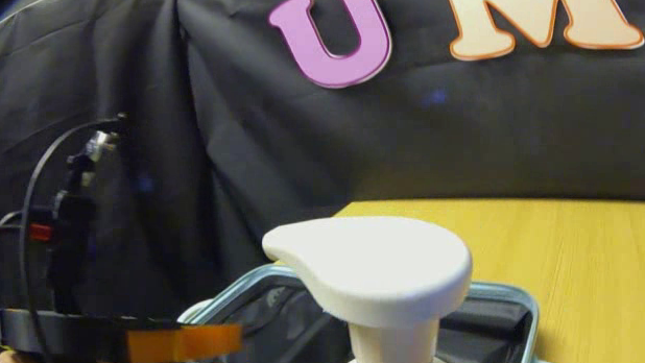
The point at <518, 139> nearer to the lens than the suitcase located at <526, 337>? no
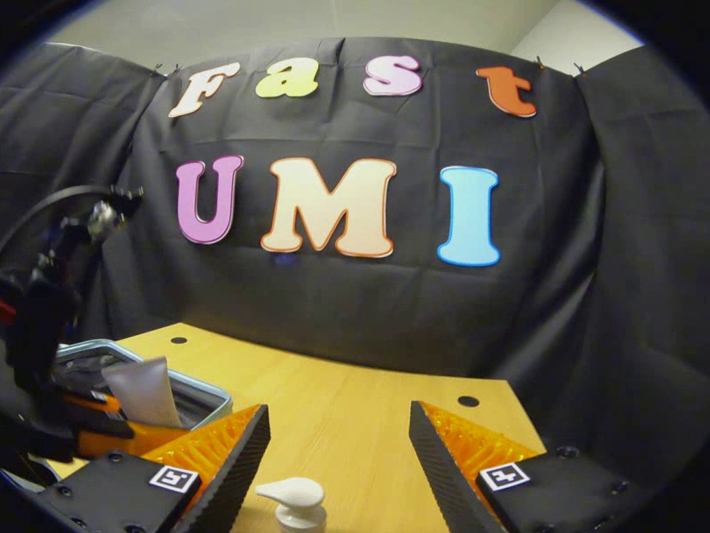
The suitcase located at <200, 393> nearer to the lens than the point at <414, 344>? yes
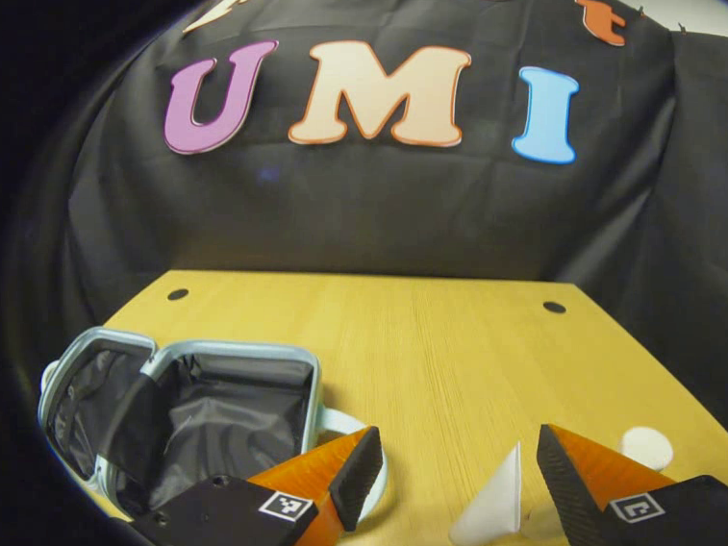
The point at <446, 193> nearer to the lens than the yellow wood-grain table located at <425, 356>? no
